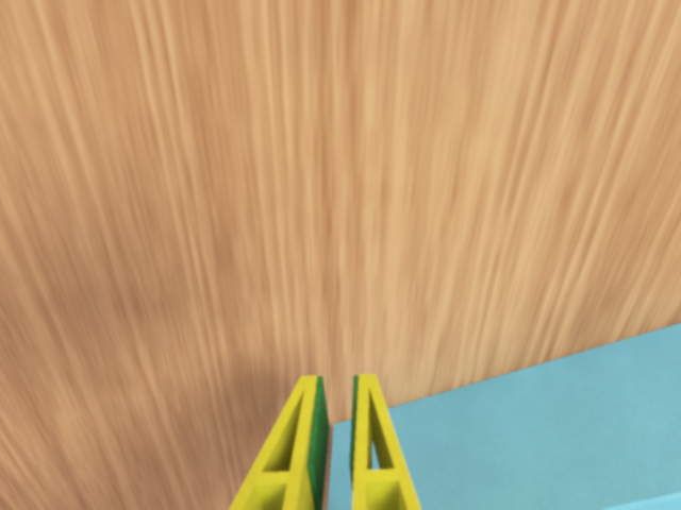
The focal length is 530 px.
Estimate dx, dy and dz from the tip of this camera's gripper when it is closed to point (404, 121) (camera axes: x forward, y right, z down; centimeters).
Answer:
(-0.2, 1.2, -5.5)

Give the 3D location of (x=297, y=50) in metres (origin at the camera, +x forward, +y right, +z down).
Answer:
(0.096, -0.008, -0.037)

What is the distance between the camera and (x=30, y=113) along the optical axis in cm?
10.7

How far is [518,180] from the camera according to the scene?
10.9cm

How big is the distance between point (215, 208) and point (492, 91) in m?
0.062

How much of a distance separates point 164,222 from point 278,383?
5.7cm

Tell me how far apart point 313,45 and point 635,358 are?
0.107 meters

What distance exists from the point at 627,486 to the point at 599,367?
0.031 meters

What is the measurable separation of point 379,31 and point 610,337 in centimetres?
9.8

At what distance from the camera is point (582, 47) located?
0.092 m

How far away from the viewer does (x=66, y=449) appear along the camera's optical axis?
0.577ft

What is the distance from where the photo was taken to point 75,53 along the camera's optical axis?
0.099 metres

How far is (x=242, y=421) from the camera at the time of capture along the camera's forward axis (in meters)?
0.163

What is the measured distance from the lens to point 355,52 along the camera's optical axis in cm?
9.6

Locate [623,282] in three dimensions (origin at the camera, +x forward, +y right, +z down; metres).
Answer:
(0.124, 0.068, 0.007)

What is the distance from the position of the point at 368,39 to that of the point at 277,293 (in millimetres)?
64

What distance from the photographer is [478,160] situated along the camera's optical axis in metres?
0.107

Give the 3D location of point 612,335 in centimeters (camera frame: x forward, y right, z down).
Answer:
(13.5, 7.1, 2.1)

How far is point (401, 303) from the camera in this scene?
5.17 inches
